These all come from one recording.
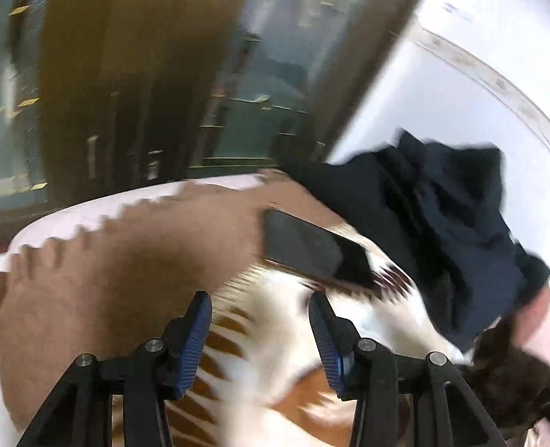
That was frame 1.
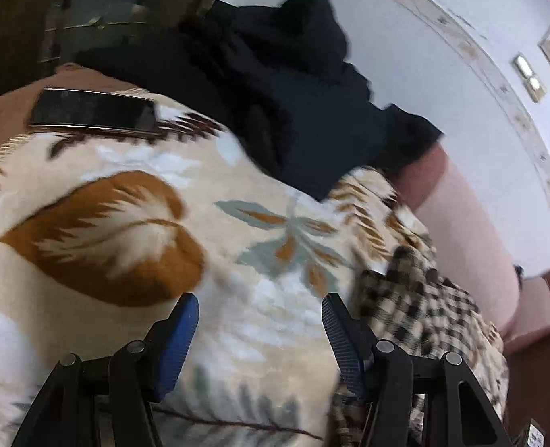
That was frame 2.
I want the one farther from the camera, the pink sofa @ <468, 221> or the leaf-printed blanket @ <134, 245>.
That's the pink sofa.
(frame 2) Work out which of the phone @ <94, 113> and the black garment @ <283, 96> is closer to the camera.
Pretty sure it's the phone.
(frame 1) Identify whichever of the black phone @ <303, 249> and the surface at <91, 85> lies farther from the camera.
The surface at <91, 85> sits farther back.
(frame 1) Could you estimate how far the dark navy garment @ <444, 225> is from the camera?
Roughly 31.6 centimeters.
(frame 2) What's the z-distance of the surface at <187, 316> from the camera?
It's about 9.6 centimeters away.
